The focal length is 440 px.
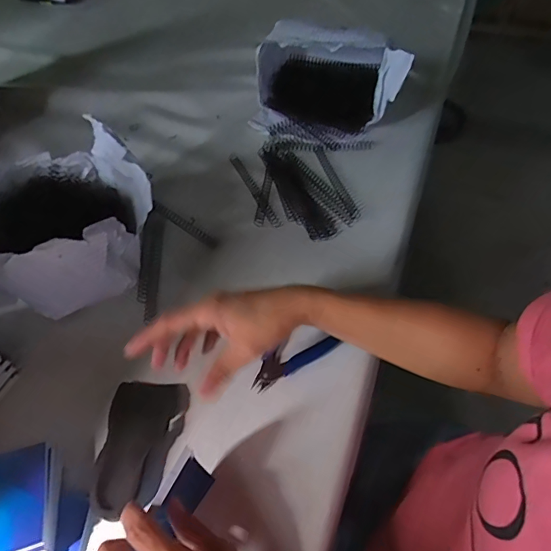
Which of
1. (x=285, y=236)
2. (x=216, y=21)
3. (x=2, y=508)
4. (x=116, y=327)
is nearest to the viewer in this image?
(x=2, y=508)

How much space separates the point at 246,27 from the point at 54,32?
20.42 inches

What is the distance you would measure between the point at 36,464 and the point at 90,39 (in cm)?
103.9

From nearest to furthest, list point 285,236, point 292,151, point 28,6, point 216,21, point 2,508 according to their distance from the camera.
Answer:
point 2,508, point 285,236, point 292,151, point 28,6, point 216,21

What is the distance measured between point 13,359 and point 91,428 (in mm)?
131

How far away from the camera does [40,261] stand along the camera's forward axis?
43.7cm

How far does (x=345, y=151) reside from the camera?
646 mm

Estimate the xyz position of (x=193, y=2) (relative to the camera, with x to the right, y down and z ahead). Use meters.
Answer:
(-0.247, -0.828, 1.329)

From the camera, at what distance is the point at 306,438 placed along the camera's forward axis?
1.325 feet

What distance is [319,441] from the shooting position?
40.1 centimetres

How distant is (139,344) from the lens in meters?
0.36

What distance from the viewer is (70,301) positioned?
48.0cm

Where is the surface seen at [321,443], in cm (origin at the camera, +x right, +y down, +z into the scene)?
(4.2, 15.3, 40.0)

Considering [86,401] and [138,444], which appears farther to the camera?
[86,401]

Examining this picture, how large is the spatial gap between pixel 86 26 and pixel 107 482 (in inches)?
42.48

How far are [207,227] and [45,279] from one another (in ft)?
0.66

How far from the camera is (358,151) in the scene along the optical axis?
64.4 centimetres

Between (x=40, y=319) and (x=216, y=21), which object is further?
(x=216, y=21)

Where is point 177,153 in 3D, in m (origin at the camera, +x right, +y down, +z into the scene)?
(-0.153, -0.189, 0.682)

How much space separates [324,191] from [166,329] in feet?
1.06

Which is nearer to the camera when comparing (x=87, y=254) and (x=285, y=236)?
(x=87, y=254)

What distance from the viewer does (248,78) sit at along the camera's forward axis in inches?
30.17

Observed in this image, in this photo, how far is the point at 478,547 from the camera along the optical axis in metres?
0.29
